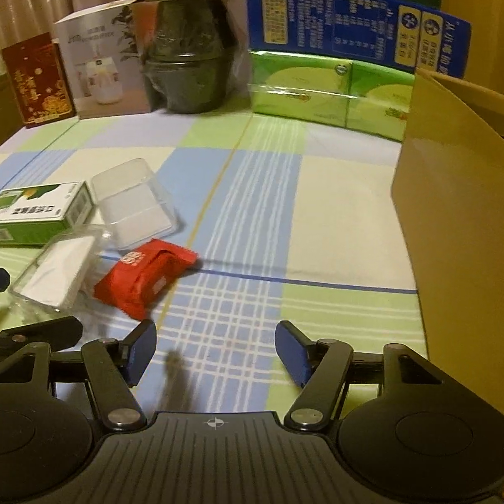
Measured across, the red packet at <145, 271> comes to 3.5 cm.
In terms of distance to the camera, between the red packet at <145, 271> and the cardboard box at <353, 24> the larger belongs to the cardboard box.
